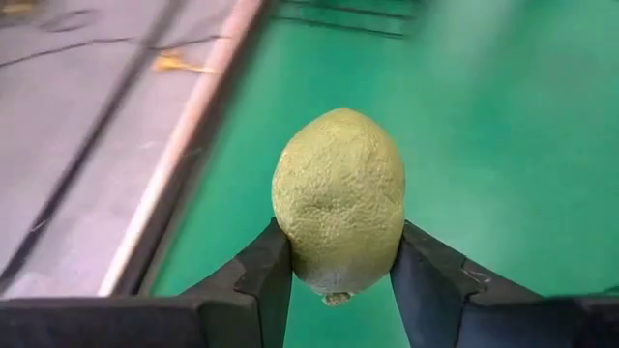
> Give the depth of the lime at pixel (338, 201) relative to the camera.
~8.7 centimeters
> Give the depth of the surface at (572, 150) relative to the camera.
~28.6 centimeters
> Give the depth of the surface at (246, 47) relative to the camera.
~37.8 centimeters
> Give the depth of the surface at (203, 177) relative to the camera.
~32.5 centimeters
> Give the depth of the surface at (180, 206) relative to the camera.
~31.8 centimeters
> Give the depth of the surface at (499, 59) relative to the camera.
~32.6 centimeters
